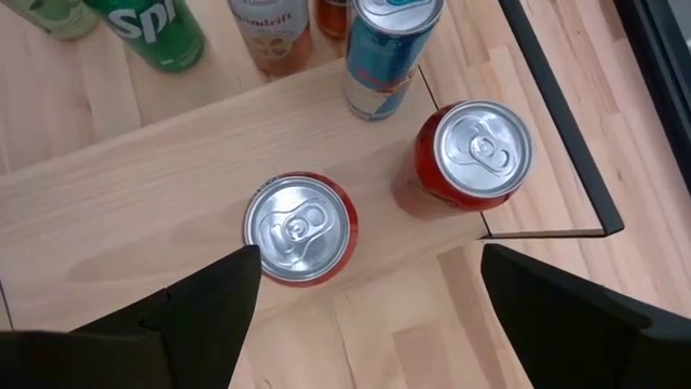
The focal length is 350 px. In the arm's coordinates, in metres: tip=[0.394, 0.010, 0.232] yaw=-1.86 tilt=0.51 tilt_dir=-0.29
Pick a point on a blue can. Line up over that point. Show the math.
Blue can: pixel (392, 23)
Going straight down, the gripper lands at: (354, 251)
Gap right in the picture ≈ 0.015 m
Gap up in the picture ≈ 0.121 m
Picture right, in the arm's axes = (cos(yaw), sin(yaw)) = (cos(-1.86), sin(-1.86)) = (-0.285, -0.958)
Picture up, in the arm's axes = (-sin(yaw), cos(yaw)) = (0.958, -0.285)
Move = gap right × picture right + gap up × picture up = 0.015 × (-0.285, -0.958) + 0.121 × (0.958, -0.285) = (0.112, -0.049) m
Goal = tip + move = (0.394, 0.010) + (0.112, -0.049) = (0.506, -0.039) m
Length of the move = √(0.112² + (-0.049)²) = 0.122 m
Already lined up (within 0.02 m)? 0.122 ≥ 0.02, so no
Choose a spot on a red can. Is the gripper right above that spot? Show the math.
Red can: pixel (469, 156)
Going straight down, the gripper lands at: (354, 251)
Gap right in the picture ≈ 0.058 m
Gap up in the picture ≈ 0.052 m
Picture right, in the arm's axes = (cos(yaw), sin(yaw)) = (cos(-1.86), sin(-1.86)) = (-0.285, -0.958)
Picture up, in the arm's axes = (-sin(yaw), cos(yaw)) = (0.958, -0.285)
Move = gap right × picture right + gap up × picture up = 0.058 × (-0.285, -0.958) + 0.052 × (0.958, -0.285) = (0.033, -0.070) m
Goal = tip + move = (0.394, 0.010) + (0.033, -0.070) = (0.427, -0.060) m
Length of the move = √(0.033² + (-0.070)²) = 0.077 m
Lined up (within 0.02 m)? 0.077 ≥ 0.02, so no
